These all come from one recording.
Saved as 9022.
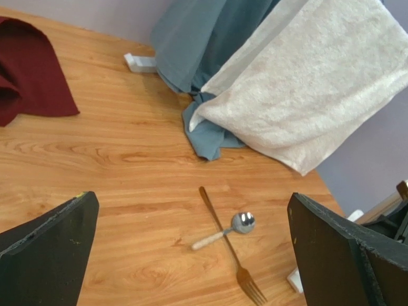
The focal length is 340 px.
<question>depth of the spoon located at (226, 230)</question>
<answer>The camera is 0.571 m from the spoon located at (226, 230).</answer>
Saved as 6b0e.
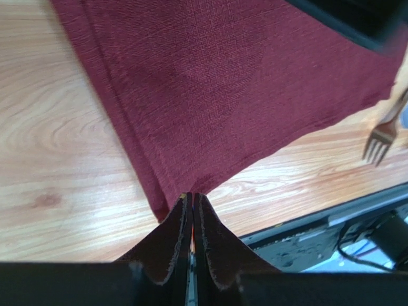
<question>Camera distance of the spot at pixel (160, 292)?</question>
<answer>Estimated at 0.041 m.</answer>
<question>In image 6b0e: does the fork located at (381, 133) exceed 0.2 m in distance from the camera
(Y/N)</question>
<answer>Y</answer>
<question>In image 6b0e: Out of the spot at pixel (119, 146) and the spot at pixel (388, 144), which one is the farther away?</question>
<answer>Looks like the spot at pixel (388, 144).</answer>
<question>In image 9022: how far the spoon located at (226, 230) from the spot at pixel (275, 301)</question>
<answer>Estimated: 0.134 m.</answer>
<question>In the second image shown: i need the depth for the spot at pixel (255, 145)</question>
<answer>Somewhere near 0.281 m.</answer>
